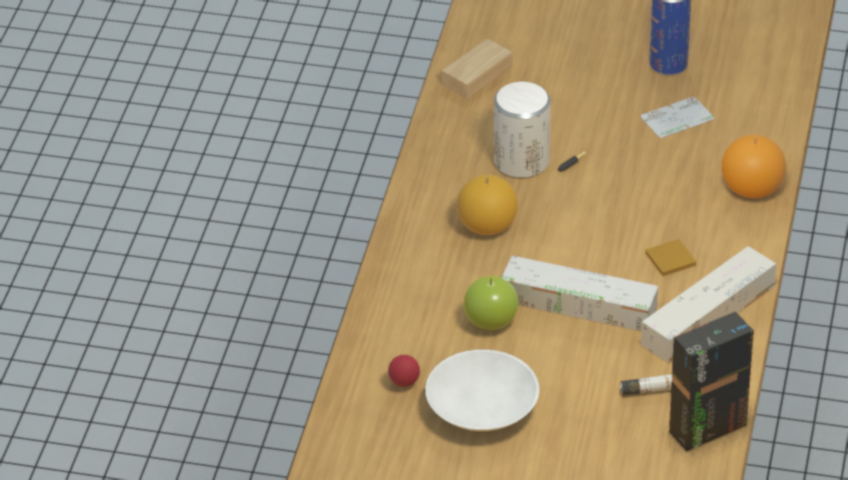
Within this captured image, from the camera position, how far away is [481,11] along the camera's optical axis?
14.239ft

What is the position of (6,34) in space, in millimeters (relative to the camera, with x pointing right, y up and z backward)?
(-770, 379, -5667)

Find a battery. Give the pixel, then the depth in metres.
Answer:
(645,385), 3.749 metres

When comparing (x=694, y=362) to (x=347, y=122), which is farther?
(x=347, y=122)

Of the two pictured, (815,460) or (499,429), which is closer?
(499,429)

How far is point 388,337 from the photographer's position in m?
3.843

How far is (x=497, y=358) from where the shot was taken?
377.8 cm

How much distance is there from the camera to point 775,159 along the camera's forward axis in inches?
156.92

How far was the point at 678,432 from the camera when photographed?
12.087 feet

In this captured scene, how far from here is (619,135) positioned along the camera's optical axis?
4.130 m

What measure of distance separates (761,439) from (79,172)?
132.0cm

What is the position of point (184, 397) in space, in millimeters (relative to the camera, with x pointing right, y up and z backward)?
(-386, -254, -4946)

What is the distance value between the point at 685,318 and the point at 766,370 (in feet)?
3.933

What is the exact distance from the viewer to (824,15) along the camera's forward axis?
4.320 m

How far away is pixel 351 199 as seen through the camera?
530.3cm

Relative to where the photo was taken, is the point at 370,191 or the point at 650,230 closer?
the point at 650,230

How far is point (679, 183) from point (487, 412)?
50.1cm

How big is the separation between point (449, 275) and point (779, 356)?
120.7 cm
